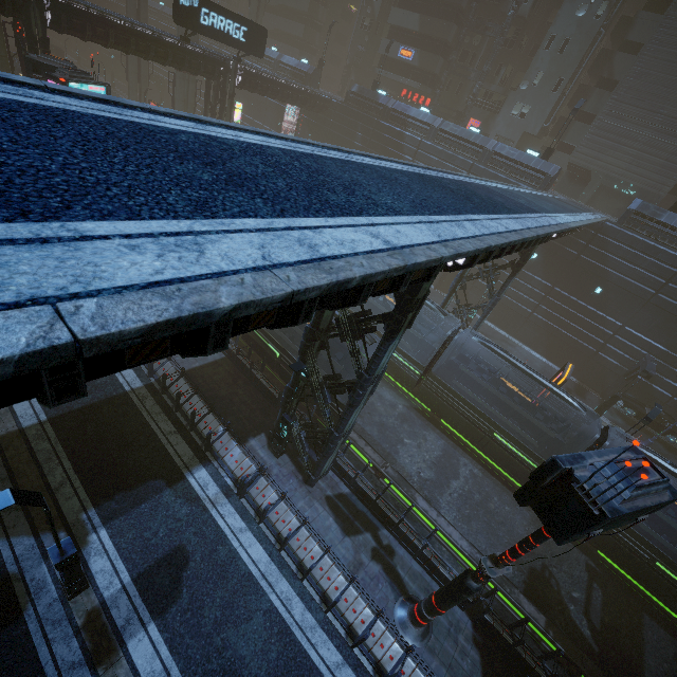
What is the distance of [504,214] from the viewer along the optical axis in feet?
29.6

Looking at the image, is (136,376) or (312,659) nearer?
(312,659)

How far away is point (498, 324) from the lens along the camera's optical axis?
33.9 m

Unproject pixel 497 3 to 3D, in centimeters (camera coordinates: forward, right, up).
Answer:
(3691, 1736, 3650)

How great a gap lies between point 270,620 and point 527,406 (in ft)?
51.8

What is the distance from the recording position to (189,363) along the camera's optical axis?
1742cm

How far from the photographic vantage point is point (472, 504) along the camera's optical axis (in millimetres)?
17734

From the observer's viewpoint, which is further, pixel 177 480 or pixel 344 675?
pixel 177 480

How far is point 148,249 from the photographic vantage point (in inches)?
85.3

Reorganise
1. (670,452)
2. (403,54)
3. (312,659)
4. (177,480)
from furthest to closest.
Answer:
(403,54)
(670,452)
(177,480)
(312,659)

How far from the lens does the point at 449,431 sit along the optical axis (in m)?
21.3

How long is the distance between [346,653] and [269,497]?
5.26 m

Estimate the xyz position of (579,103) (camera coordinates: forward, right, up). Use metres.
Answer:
(28.03, 19.93, 19.49)

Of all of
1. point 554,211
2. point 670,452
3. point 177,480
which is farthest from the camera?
point 670,452

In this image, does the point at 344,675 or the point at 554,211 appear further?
the point at 554,211

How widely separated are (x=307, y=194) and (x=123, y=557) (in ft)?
40.6

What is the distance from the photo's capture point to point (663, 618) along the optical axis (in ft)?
53.3

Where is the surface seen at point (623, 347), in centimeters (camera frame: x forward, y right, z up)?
(2789, 2349, -74)

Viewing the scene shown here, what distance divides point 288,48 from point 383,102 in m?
31.1

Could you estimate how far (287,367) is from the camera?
58.5ft

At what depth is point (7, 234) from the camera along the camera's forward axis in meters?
1.83

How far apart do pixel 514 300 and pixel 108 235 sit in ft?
116

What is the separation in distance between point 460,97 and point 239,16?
28019 millimetres
